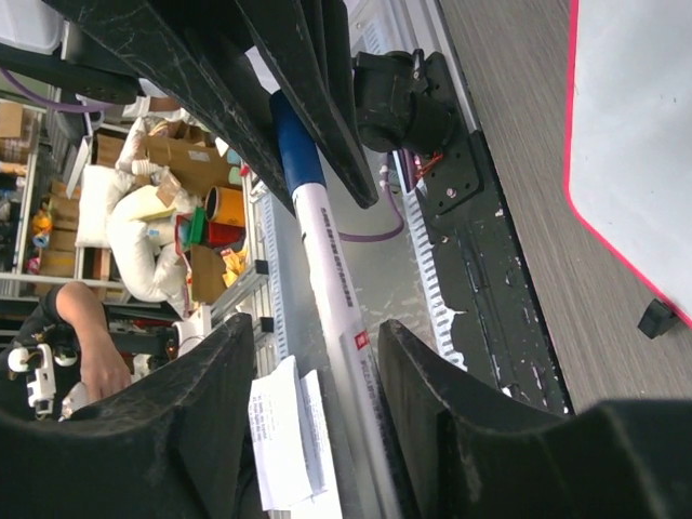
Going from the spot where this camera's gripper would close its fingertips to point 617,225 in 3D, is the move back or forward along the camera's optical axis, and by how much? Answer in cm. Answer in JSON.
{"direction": "forward", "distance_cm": 19.3}

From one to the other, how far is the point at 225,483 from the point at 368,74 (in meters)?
0.433

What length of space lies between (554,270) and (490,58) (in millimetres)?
247

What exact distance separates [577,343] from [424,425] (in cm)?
38.1

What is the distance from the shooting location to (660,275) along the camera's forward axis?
1.054 feet

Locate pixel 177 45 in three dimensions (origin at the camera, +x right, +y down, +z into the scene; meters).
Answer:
(-0.044, -0.056, 0.122)

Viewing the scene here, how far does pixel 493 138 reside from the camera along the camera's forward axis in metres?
0.500

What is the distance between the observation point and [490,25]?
52.2 centimetres

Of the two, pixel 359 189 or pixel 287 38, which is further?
pixel 359 189

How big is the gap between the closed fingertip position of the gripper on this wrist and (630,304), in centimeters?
32.4

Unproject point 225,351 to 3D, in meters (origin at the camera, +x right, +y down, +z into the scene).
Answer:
(-0.027, 0.021, 0.105)

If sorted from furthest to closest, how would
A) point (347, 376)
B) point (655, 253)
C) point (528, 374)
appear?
1. point (528, 374)
2. point (655, 253)
3. point (347, 376)

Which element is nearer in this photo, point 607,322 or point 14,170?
point 607,322

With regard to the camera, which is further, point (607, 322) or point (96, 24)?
point (607, 322)

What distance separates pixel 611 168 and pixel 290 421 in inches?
22.46

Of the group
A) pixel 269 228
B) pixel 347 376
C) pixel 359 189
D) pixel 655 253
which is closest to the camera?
pixel 347 376

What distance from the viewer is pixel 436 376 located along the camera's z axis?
92 millimetres

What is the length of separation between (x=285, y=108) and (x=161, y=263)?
3160 millimetres

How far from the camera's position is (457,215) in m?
0.527

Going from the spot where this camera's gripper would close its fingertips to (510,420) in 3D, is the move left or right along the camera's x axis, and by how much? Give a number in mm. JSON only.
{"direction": "right", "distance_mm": 24}

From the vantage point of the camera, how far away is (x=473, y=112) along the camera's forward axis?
0.530 meters

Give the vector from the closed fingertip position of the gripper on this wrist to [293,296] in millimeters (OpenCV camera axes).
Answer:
(-81, 45, 658)

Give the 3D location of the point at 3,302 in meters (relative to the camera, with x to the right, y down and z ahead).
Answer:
(-2.342, 0.292, 3.068)

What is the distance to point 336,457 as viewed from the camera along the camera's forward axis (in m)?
0.652

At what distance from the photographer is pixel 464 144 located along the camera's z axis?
0.521 metres

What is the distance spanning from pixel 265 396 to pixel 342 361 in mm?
731

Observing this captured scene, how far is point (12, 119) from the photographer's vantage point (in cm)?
331.0
